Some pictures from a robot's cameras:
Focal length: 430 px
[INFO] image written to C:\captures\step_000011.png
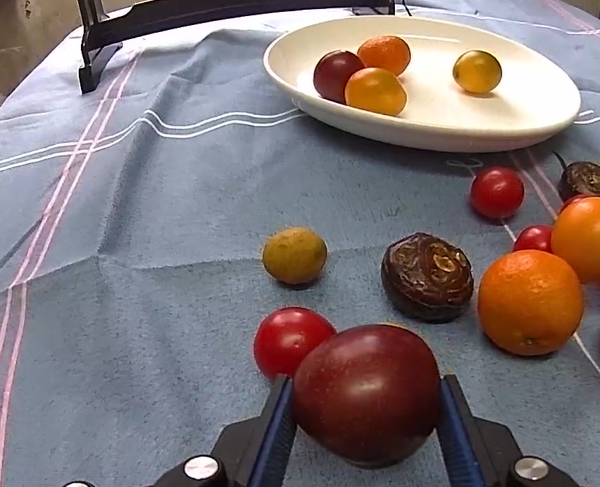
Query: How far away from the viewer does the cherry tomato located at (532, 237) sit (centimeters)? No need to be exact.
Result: about 18 cm
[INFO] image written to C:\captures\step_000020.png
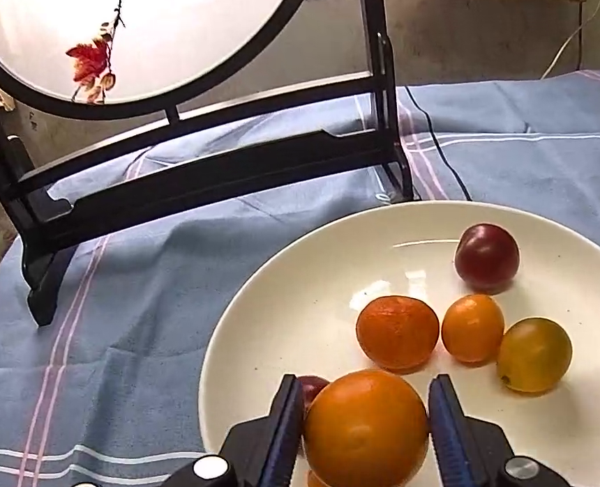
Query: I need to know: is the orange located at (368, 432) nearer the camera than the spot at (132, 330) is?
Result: yes
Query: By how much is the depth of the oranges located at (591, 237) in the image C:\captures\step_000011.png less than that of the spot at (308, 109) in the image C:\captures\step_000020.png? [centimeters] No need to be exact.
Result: 38 cm
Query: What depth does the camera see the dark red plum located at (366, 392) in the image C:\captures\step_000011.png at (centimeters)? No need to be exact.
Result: about 9 cm
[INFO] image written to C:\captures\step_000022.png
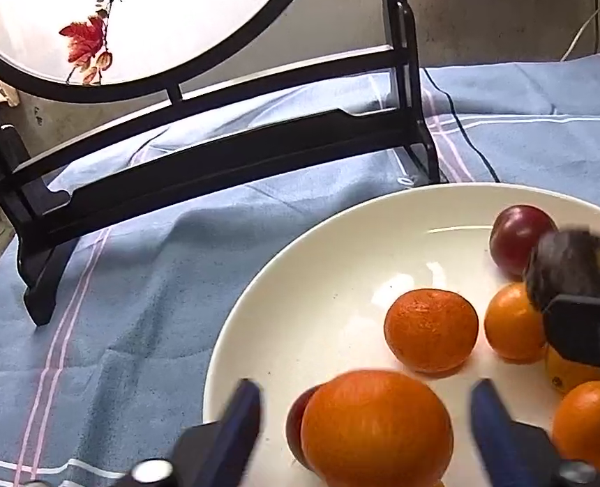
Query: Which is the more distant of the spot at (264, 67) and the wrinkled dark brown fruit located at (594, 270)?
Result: the spot at (264, 67)
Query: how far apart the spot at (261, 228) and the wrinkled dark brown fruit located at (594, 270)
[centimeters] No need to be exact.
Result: about 26 cm
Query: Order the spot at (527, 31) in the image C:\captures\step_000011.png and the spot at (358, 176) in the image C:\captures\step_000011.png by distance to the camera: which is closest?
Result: the spot at (358, 176) in the image C:\captures\step_000011.png
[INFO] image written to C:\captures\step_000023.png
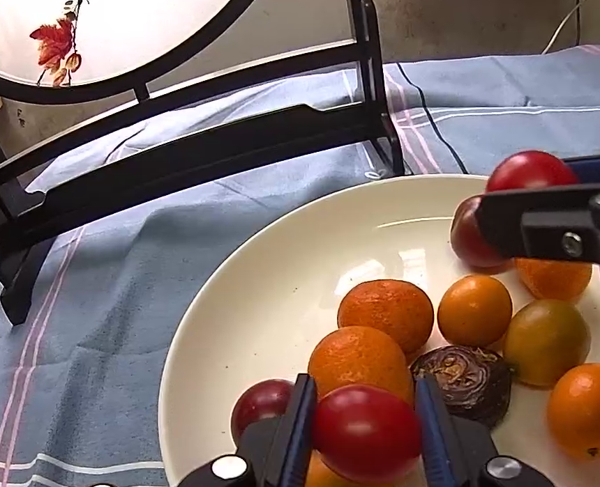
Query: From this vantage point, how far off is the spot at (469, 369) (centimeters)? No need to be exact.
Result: about 16 cm
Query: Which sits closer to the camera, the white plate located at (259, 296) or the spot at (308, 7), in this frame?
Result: the white plate located at (259, 296)
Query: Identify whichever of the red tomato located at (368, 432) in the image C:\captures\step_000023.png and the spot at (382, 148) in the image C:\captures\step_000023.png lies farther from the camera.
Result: the spot at (382, 148) in the image C:\captures\step_000023.png
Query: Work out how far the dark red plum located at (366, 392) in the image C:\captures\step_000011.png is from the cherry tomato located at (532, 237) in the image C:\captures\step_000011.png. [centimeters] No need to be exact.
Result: about 13 cm
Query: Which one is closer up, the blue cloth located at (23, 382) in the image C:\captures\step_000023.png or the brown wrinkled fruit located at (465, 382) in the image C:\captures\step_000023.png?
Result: the brown wrinkled fruit
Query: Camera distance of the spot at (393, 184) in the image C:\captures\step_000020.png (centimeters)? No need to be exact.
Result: about 35 cm
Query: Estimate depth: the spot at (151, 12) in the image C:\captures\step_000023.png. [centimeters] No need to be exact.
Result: about 26 cm
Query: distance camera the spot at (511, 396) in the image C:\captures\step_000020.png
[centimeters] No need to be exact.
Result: about 19 cm
